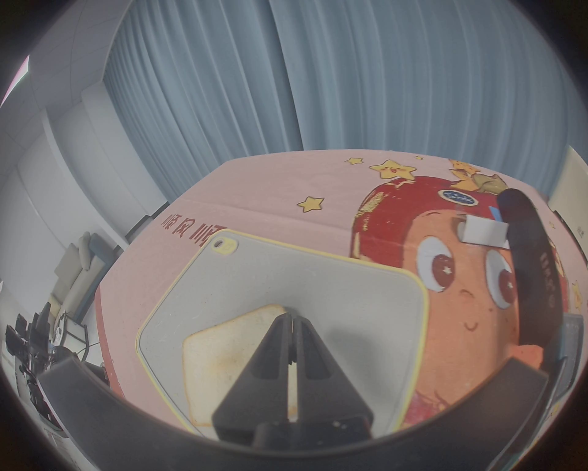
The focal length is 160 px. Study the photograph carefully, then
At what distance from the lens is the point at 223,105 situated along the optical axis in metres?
0.816

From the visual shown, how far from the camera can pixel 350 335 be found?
0.098m

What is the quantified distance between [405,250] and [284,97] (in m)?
0.896

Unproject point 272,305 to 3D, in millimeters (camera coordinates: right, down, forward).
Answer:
(-17, 53, 115)

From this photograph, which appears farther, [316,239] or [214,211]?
[214,211]

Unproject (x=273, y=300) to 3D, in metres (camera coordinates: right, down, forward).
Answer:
(-0.019, 0.055, 0.130)

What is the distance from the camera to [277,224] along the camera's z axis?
20.2cm

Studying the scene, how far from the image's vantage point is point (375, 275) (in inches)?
4.86

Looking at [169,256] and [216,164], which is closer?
[169,256]

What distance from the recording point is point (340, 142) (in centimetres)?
72.8

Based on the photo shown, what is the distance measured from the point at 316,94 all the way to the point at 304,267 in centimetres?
84.5

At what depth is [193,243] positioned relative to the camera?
8.73 inches

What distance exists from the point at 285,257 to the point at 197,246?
145 millimetres

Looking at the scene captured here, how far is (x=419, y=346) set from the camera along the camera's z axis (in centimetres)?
7.8

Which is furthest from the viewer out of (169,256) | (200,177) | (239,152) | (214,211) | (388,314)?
(200,177)

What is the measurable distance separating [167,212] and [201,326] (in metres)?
0.369

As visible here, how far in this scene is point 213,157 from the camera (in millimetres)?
1221

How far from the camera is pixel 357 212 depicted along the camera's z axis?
18.4 cm

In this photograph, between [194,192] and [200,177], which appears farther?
[200,177]

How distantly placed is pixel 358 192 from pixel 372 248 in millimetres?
101

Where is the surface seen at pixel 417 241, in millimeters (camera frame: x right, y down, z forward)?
(124, 6, 136)

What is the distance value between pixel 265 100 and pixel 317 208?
0.878 metres

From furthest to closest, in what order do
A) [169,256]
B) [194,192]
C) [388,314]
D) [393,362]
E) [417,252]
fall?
[194,192] > [169,256] > [417,252] > [388,314] > [393,362]
